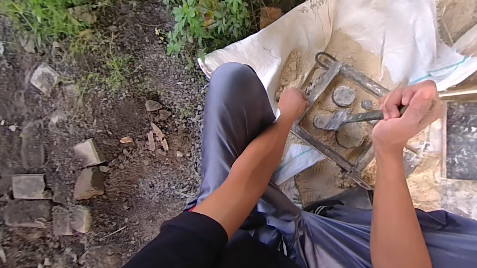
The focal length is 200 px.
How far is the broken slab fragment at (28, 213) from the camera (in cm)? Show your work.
Edges: (4, 213), (51, 214)
Actual size ≈ 19.2 cm
Size in the image = √((51 − 4)² + (214 − 213)²) = 47 px
Depth = focal length × actual size / size in the image = 200 × 19.2 / 47 = 81.7 cm
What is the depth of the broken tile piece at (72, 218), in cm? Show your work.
Edges: (52, 219), (92, 219)
Actual size ≈ 15.8 cm
Size in the image = 92 − 52 = 40 px
Depth = focal length × actual size / size in the image = 200 × 15.8 / 40 = 79.0 cm
